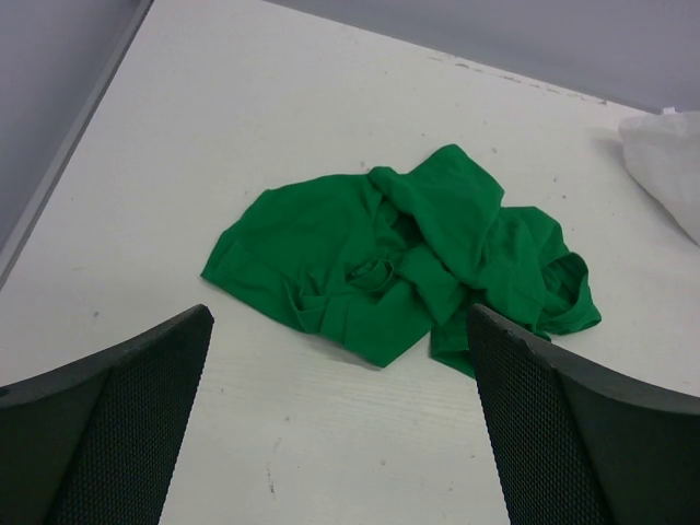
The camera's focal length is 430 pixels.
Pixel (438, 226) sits 41.9 cm from the camera.
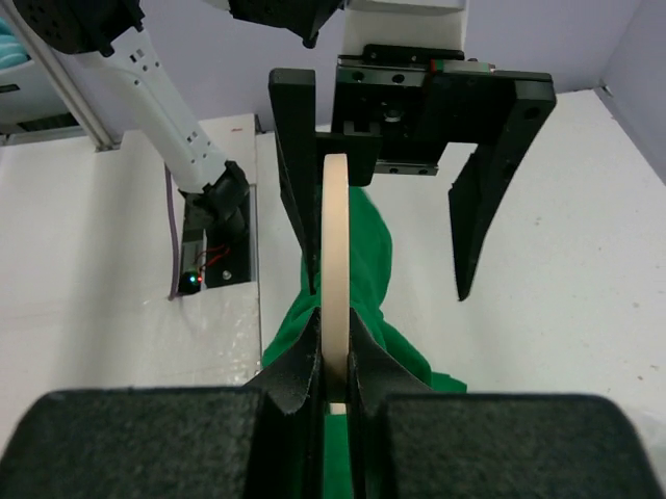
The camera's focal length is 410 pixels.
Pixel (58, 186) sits 76.7 cm from the camera.
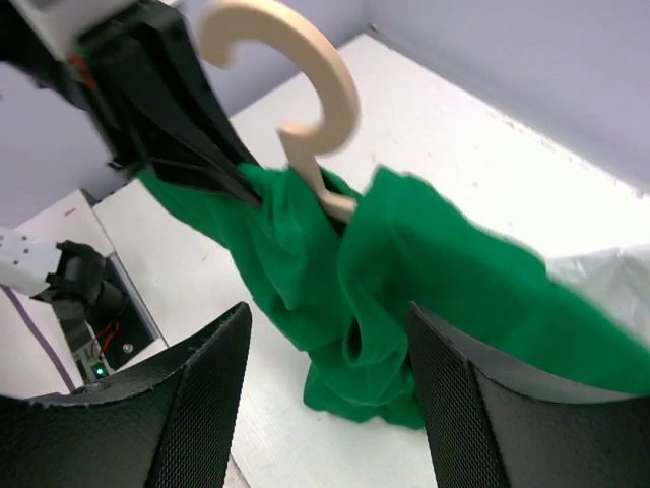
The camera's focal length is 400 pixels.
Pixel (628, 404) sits 4.1 cm from the camera.
